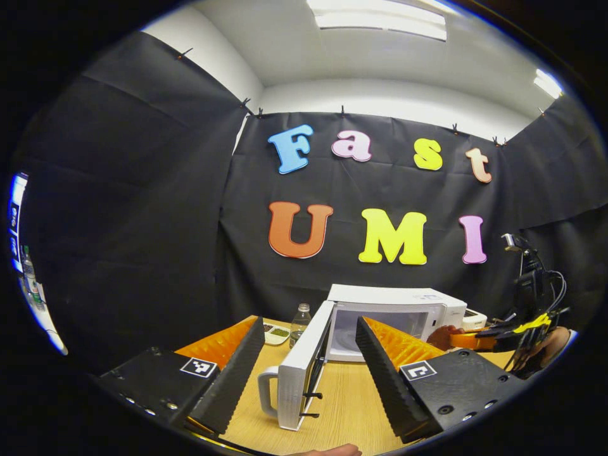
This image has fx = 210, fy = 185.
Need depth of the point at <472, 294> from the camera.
27.4 inches
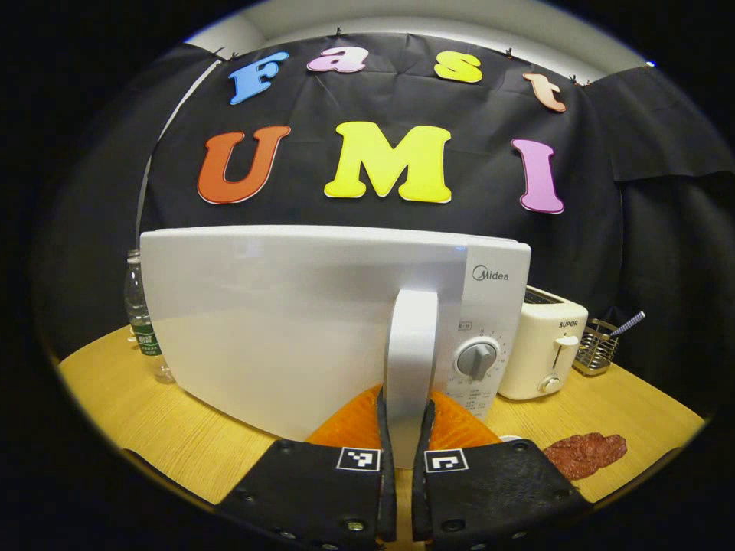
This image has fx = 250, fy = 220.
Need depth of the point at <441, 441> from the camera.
3.0 inches
